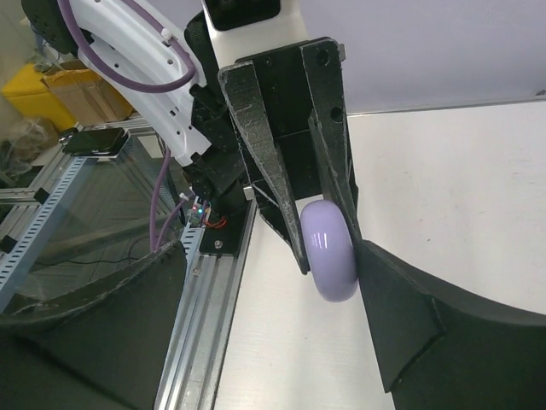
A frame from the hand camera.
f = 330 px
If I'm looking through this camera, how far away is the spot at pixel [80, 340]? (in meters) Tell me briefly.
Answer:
I'd estimate 0.07 meters.
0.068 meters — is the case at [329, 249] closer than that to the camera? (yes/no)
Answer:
no
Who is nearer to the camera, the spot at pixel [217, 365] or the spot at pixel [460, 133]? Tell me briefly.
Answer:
The spot at pixel [217, 365] is in front.
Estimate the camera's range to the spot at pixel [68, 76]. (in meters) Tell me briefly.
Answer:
The spot at pixel [68, 76] sits about 0.76 meters away.
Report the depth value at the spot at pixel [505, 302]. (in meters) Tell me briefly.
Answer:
The camera is 0.40 meters from the spot at pixel [505, 302].
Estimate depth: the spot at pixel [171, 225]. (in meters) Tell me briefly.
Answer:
Roughly 0.61 meters from the viewpoint.
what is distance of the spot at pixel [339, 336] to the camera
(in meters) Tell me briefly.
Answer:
0.42 meters, roughly.
